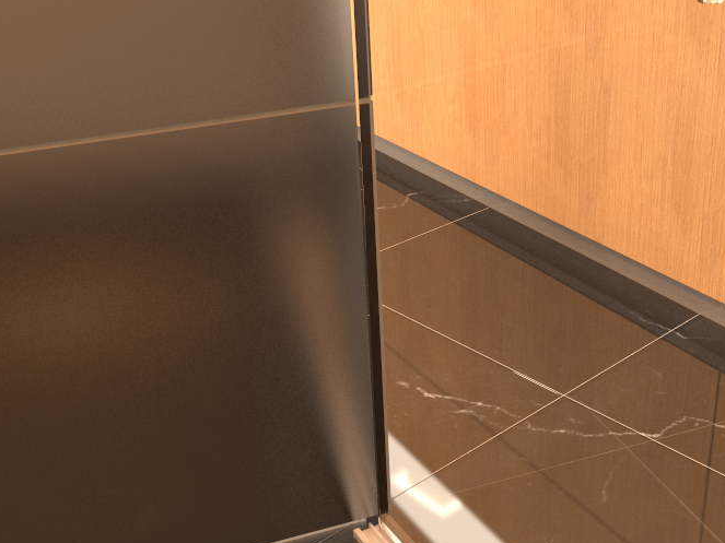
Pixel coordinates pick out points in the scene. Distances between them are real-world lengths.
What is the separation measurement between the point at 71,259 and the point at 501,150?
2.42 feet

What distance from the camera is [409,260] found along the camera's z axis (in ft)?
5.27

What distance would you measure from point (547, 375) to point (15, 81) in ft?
2.93

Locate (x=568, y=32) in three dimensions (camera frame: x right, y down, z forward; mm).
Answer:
(239, -279, 1118)

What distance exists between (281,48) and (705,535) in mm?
950

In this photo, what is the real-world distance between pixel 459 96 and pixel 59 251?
702 millimetres

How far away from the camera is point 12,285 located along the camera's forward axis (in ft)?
5.17

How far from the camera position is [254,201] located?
165cm

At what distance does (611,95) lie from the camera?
1083mm

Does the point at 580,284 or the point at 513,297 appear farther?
the point at 513,297

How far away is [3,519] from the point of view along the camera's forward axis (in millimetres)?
1742

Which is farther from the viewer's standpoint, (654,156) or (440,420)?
(440,420)

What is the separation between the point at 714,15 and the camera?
0.93 m

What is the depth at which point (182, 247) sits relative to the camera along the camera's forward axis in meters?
1.64

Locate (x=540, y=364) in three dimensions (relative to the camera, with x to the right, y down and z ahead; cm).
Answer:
(25, 13, 135)

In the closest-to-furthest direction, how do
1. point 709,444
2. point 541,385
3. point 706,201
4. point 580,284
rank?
point 706,201 → point 709,444 → point 580,284 → point 541,385

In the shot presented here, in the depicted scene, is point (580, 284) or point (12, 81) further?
point (12, 81)

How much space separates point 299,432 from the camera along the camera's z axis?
6.14 ft

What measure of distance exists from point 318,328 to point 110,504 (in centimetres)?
50

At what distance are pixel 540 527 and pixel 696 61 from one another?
30.4 inches

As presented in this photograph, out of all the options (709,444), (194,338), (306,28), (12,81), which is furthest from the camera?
(194,338)

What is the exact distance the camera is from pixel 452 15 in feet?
4.32

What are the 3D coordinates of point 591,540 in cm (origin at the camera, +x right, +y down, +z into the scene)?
(31, 37, 135)
